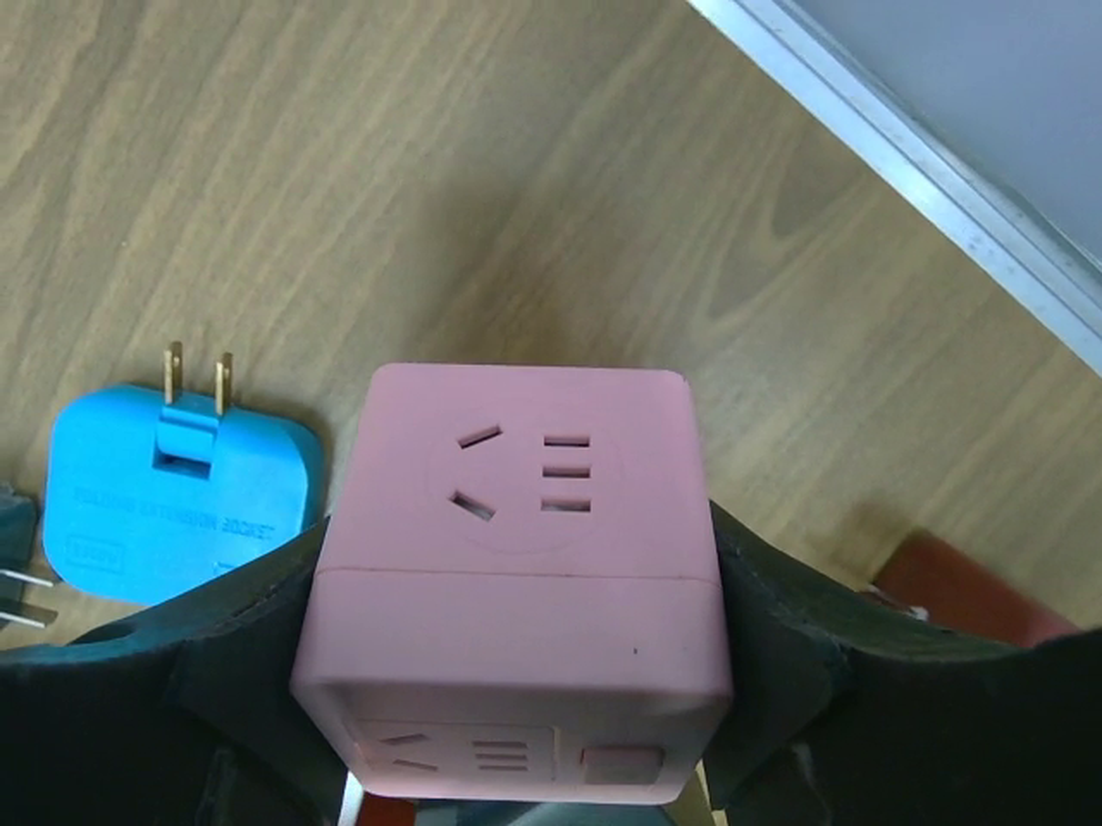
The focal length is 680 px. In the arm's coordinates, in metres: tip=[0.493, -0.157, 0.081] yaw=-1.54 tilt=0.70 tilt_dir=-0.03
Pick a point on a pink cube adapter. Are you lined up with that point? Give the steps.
Pink cube adapter: pixel (513, 632)
Going straight down, the gripper lands at: (530, 506)
Gap right in the image ≈ -0.003 m
Gap up in the image ≈ 0.000 m
Image right, in the arm's axes = (cos(yaw), sin(yaw)) = (cos(-1.54), sin(-1.54)) = (0.031, -1.000)
Image up, in the arm's axes = (-sin(yaw), cos(yaw)) = (1.000, 0.031)
Move = gap right * image right + gap up * image up = -0.003 * (0.031, -1.000) + 0.000 * (1.000, 0.031) = (0.000, 0.003) m
Goal = tip + move = (0.493, -0.157) + (0.000, 0.003) = (0.493, -0.154) m
Length of the move = sqrt(0.000^2 + 0.003^2) = 0.003 m
Lined up (within 0.02 m)? 0.003 < 0.02, so yes
